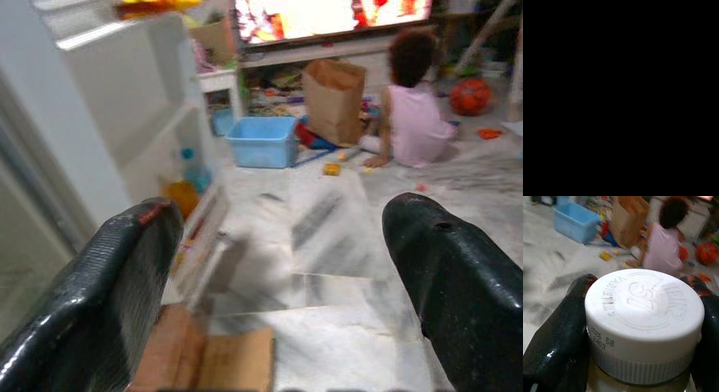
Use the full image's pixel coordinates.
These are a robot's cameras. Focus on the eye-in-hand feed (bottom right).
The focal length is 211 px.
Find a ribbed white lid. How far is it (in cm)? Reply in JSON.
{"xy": [644, 318], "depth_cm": 6.0}
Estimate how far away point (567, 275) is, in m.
1.221
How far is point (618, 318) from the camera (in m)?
0.059
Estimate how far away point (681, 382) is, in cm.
6.7
